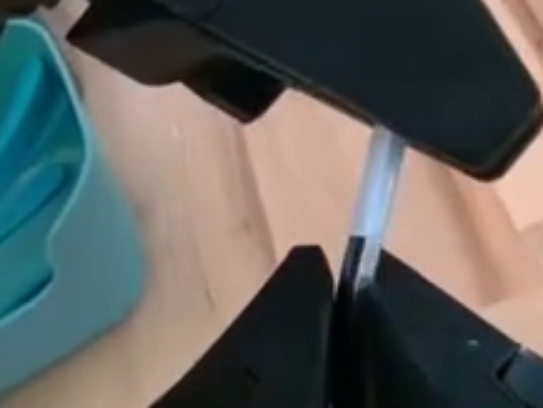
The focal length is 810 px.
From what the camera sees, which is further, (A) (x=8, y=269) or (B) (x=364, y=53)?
(A) (x=8, y=269)

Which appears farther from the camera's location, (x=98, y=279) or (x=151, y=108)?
(x=151, y=108)

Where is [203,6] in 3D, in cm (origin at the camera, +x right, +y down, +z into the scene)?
(-0.8, -2.4, 9.5)

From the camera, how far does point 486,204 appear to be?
12.70 inches

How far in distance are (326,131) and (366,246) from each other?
0.275 meters

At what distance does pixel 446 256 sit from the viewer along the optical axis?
12.37 inches

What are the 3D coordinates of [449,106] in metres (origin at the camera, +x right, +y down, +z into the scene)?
(0.020, -0.011, 0.090)

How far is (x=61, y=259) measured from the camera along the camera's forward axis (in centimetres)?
29.3

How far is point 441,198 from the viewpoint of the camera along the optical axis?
0.330 meters

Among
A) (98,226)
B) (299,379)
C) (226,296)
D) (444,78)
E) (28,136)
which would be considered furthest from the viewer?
(28,136)

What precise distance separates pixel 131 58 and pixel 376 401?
3.08 inches

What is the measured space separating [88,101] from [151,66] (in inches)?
12.11

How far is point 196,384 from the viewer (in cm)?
6.8

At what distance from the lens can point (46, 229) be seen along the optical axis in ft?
1.275

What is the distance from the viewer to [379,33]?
0.091 m

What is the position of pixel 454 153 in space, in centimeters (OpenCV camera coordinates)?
(2.0, -0.6, 9.1)

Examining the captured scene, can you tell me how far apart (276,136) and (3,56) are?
132 millimetres

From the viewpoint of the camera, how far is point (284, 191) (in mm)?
360

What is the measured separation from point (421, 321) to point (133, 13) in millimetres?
71

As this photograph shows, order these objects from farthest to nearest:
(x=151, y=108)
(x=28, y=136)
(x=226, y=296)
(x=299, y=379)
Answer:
(x=151, y=108)
(x=28, y=136)
(x=226, y=296)
(x=299, y=379)

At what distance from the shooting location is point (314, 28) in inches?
3.64

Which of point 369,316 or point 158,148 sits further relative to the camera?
point 158,148
